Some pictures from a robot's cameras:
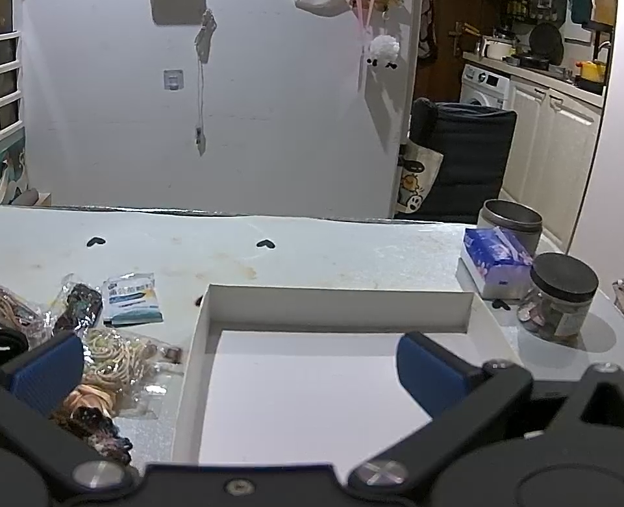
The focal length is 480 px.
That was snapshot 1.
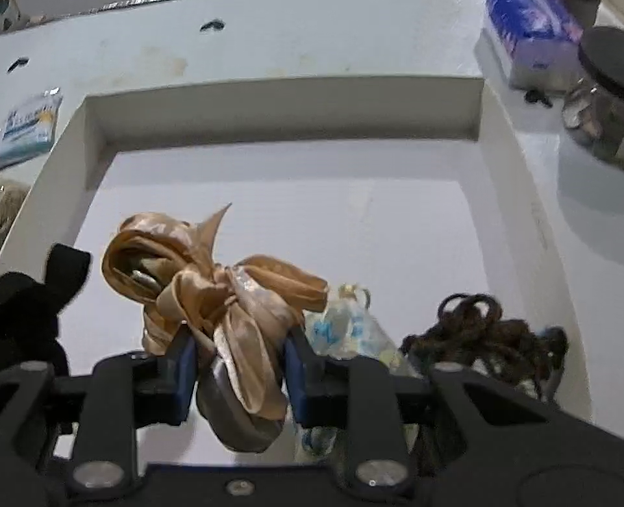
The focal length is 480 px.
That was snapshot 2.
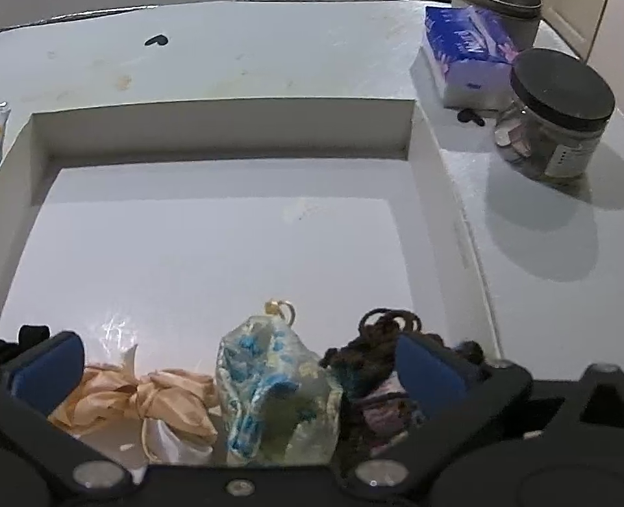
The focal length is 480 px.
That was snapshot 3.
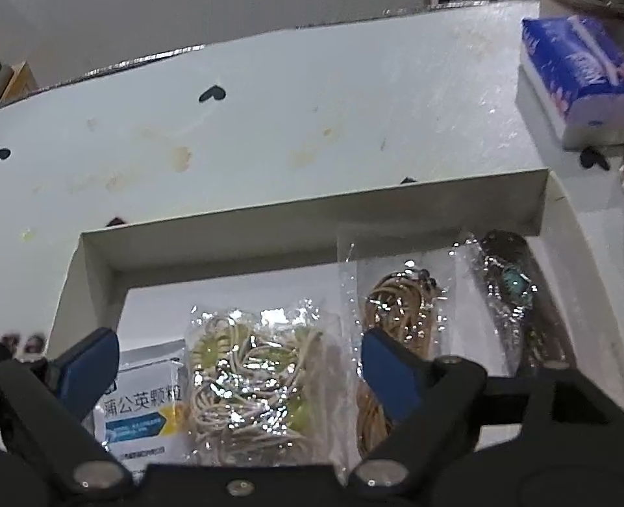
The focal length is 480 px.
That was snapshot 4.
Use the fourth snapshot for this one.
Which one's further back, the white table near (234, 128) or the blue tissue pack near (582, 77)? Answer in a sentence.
Between the blue tissue pack near (582, 77) and the white table near (234, 128), the one that lies farther from the camera is the white table.

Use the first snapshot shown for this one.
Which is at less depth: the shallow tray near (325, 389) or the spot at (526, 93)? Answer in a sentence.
Looking at the shallow tray near (325, 389) and the spot at (526, 93), what sits nearer the lens is the shallow tray near (325, 389).

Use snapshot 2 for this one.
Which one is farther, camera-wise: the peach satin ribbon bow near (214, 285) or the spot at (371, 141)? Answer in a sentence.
Measured from the camera, the farther of the peach satin ribbon bow near (214, 285) and the spot at (371, 141) is the spot at (371, 141).

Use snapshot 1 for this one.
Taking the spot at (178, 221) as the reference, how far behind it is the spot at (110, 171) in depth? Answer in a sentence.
Taking the spot at (178, 221) as the reference, the spot at (110, 171) is farther away by 0.59 m.

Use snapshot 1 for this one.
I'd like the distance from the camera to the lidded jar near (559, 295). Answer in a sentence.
The distance from the camera to the lidded jar near (559, 295) comes out to 0.55 m.

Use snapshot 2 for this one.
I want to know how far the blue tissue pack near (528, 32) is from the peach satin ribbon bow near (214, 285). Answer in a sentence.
The direct distance between the blue tissue pack near (528, 32) and the peach satin ribbon bow near (214, 285) works out to 0.38 m.

